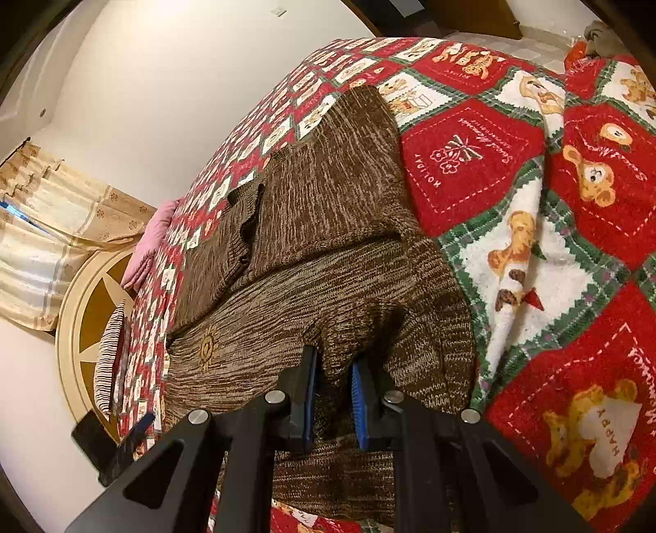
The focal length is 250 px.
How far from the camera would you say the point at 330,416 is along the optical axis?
0.11 m

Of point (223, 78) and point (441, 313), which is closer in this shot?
point (441, 313)

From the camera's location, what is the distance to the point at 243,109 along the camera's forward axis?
163.0cm

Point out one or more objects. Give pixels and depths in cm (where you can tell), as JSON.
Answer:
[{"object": "pink pillow", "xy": [152, 242], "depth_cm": 116.9}, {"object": "striped cushion", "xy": [109, 361]}, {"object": "curtain", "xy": [53, 230]}, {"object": "round headboard", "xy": [78, 312]}, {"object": "brown knitted sweater", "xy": [328, 230], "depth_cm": 16.1}]

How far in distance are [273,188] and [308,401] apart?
22.5 centimetres

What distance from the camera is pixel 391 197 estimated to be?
0.12 meters

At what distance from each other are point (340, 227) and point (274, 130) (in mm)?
389

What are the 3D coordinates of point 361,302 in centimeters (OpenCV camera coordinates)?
(1.6, 1.0, 12.4)

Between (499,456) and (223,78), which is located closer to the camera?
(499,456)

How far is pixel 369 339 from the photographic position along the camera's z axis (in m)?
0.10

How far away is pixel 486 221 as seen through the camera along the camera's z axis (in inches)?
3.78

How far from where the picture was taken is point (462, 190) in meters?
0.11

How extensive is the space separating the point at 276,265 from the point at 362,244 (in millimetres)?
75

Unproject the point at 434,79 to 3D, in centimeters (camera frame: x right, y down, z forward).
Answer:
(9.6, -18.6, 16.0)

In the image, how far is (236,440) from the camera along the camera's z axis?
0.172 feet

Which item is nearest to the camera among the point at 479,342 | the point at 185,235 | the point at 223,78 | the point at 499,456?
the point at 499,456

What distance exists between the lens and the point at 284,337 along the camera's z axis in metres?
0.16

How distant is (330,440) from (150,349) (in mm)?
629
